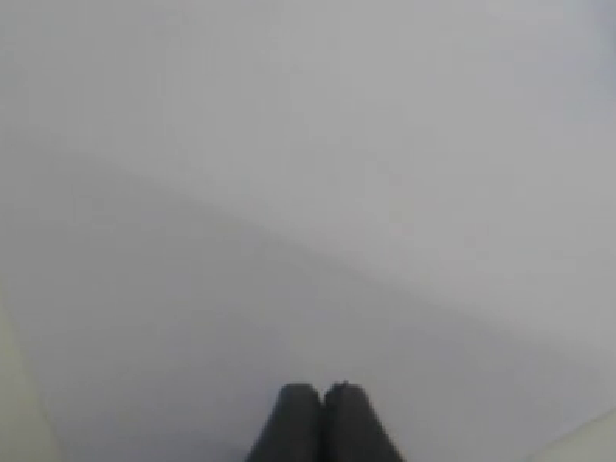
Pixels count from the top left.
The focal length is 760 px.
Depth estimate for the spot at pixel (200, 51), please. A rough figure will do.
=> ~153 millimetres.
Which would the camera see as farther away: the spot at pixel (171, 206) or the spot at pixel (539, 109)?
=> The spot at pixel (539, 109).
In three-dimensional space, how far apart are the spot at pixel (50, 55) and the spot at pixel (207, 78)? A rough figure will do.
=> ~29 millimetres.
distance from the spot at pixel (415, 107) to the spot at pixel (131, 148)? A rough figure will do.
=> ~59 millimetres.
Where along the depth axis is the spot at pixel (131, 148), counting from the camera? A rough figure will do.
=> ~143 millimetres.
